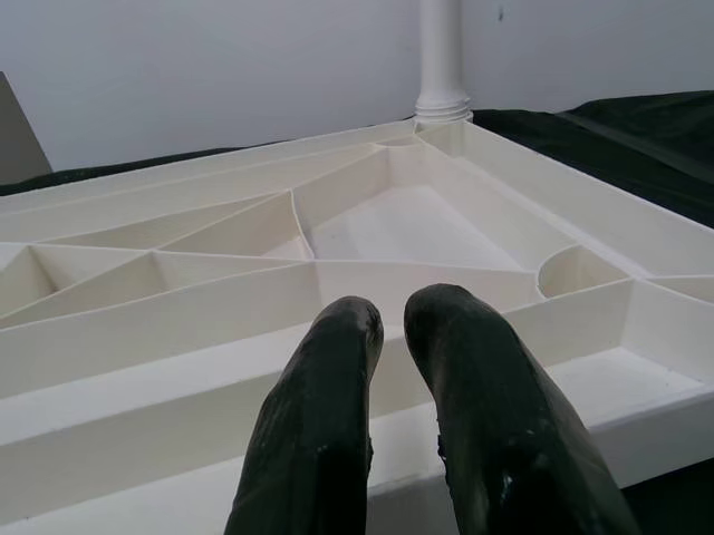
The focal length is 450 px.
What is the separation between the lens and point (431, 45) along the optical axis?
1.484 ft

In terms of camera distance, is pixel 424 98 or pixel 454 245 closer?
pixel 454 245

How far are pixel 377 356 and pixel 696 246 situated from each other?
0.156 metres

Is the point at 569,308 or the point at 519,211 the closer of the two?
the point at 569,308

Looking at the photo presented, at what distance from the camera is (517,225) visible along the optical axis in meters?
0.230

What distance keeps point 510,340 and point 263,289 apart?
0.135 m

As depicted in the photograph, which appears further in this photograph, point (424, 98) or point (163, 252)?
point (424, 98)

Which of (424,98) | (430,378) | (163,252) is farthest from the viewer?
(424,98)

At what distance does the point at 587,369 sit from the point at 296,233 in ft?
0.584

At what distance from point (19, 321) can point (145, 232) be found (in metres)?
0.081

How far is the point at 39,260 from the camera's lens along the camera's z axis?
0.236m

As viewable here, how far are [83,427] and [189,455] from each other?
3.1 centimetres

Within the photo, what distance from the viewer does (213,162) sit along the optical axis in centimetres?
30.2

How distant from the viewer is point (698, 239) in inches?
6.78

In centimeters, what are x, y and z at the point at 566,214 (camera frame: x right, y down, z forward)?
(11.1, -2.5, 23.9)

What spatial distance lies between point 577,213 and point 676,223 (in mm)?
55

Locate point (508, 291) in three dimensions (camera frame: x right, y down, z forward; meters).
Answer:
(0.059, 0.011, 0.176)

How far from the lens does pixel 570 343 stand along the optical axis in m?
0.157

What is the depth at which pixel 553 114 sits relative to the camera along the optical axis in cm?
50.6

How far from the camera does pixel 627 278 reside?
0.556ft

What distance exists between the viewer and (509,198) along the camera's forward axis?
9.25 inches

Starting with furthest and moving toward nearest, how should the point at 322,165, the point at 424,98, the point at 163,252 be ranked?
the point at 424,98, the point at 322,165, the point at 163,252

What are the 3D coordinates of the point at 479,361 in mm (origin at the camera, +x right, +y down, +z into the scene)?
(19, 15, 68)
